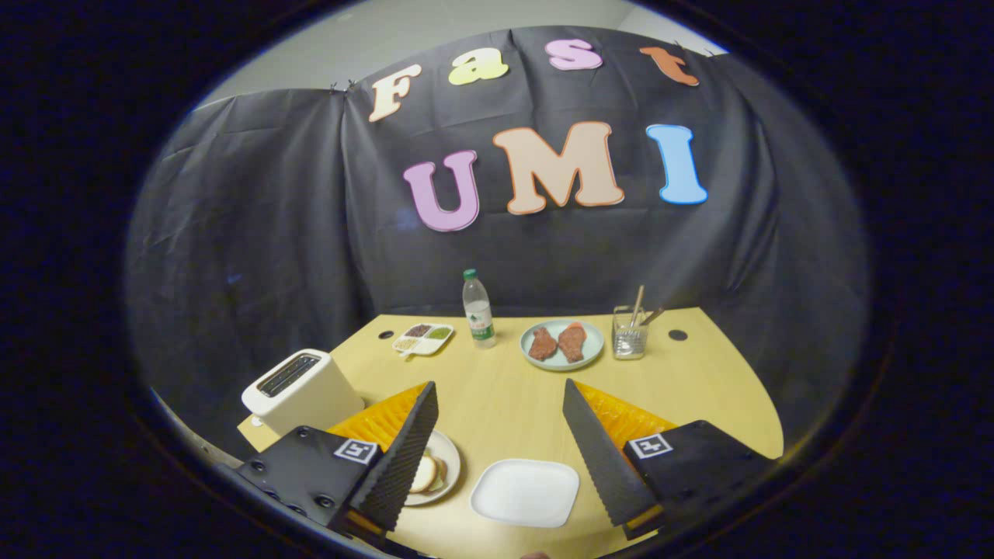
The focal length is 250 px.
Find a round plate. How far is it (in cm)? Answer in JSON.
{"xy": [554, 363], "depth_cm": 53.4}
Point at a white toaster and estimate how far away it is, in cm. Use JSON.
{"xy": [301, 394], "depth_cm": 27.7}
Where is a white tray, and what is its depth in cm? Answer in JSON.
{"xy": [425, 346], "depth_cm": 64.5}
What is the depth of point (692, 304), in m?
0.66
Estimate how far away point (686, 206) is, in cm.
55.5
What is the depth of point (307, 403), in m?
0.28
